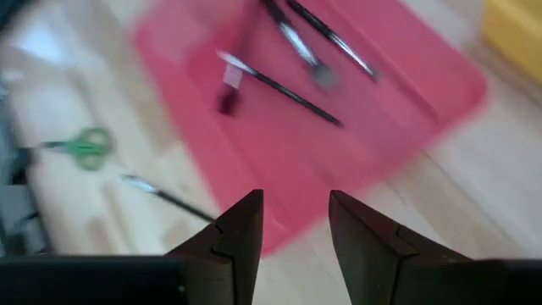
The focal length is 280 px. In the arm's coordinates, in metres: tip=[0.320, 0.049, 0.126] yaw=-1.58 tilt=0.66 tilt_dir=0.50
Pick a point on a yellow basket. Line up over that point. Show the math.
Yellow basket: pixel (512, 19)
Spot straight below the gripper: (341, 206)
Offset right in the picture ≈ 0.117 m
Offset up in the picture ≈ 0.113 m
Picture right, in the arm's axes = (cos(yaw), sin(yaw)) = (cos(-1.58), sin(-1.58)) = (-0.009, -1.000)
Picture up, in the arm's axes = (-sin(yaw), cos(yaw)) = (1.000, -0.009)
Move = offset right × picture right + offset up × picture up = 0.117 × (-0.009, -1.000) + 0.113 × (1.000, -0.009) = (0.112, -0.118) m
Target = tip + move = (0.320, 0.049) + (0.112, -0.118) = (0.432, -0.069) m
Length of the move = √(0.112² + (-0.118)²) = 0.163 m
Lined up already (within 0.02 m)? 0.163 ≥ 0.02, so no
